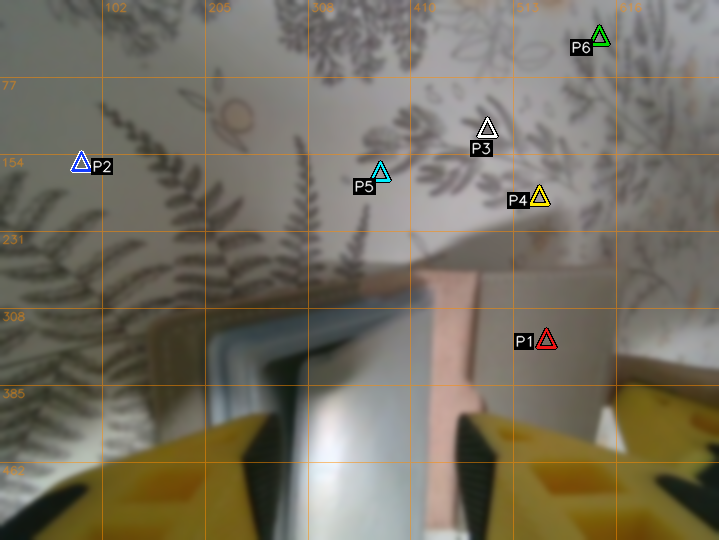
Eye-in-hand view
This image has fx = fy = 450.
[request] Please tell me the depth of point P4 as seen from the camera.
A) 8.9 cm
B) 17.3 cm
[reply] B
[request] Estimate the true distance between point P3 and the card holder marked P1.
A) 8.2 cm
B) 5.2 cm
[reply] A
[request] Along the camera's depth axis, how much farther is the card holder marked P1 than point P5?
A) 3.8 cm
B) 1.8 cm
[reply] A
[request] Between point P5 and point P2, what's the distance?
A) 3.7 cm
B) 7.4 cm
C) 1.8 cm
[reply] B
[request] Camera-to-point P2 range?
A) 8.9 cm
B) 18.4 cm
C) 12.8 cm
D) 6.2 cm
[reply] A
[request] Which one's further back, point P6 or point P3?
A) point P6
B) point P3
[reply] A
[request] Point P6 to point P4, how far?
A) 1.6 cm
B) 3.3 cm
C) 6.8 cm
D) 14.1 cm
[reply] C
